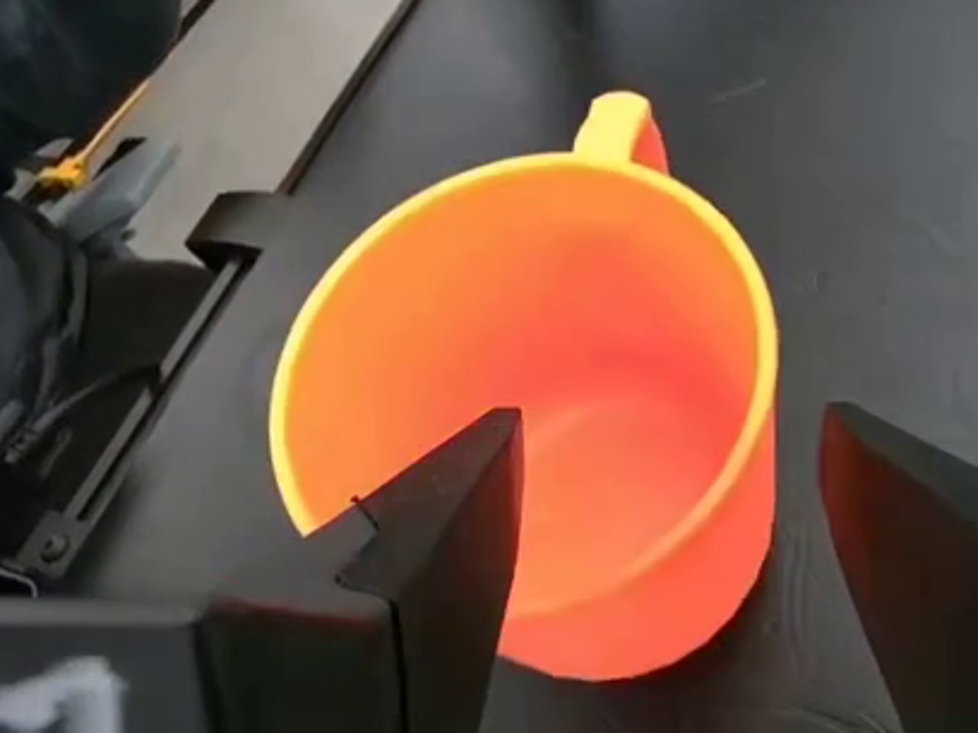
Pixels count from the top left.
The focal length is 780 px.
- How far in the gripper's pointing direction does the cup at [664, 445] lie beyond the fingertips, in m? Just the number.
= 0.080
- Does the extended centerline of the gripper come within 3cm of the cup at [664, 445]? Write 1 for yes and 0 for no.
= 0
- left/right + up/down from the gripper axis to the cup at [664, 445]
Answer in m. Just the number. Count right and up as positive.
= (0.007, -0.050)
